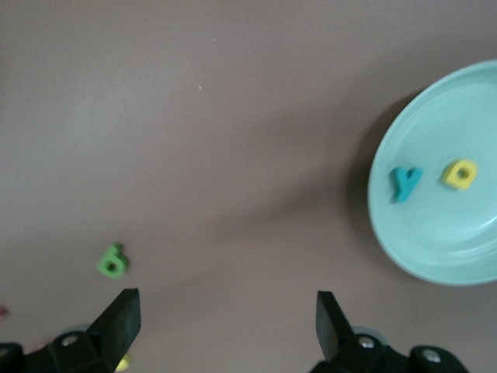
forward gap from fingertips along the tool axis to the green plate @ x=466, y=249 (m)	0.130
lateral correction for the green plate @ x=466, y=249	right
